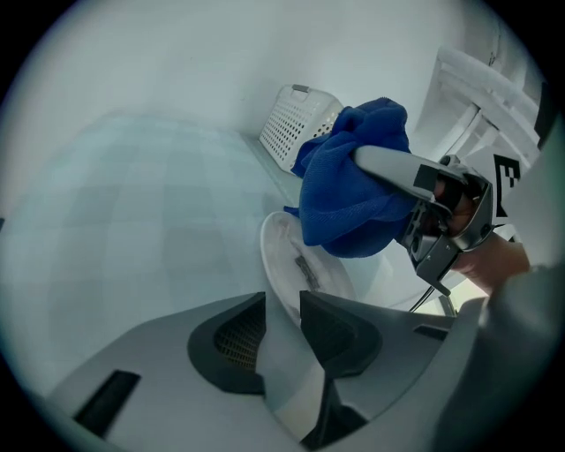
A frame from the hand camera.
Of the spot at pixel (297, 128) and the spot at pixel (364, 179), the one with the larger depth is the spot at pixel (297, 128).
Going straight from the spot at pixel (297, 128) to the spot at pixel (227, 259) covers 33.2 cm.
Measured from the camera, the spot at pixel (252, 269) is 12.1 cm away.
The spot at pixel (374, 140) appears at a camera distance of 9.1 cm.
Measured from the camera, the closer of the spot at pixel (161, 273) and the spot at pixel (369, 175) is the spot at pixel (161, 273).
Looking through the camera, the spot at pixel (227, 259) is about 11.3 cm away.
The direct distance between the spot at pixel (374, 140) and the spot at pixel (369, 175) works out to 3.2 cm.
The Euclidean distance from the spot at pixel (364, 179) to the spot at pixel (161, 273) measures 17.8 cm.
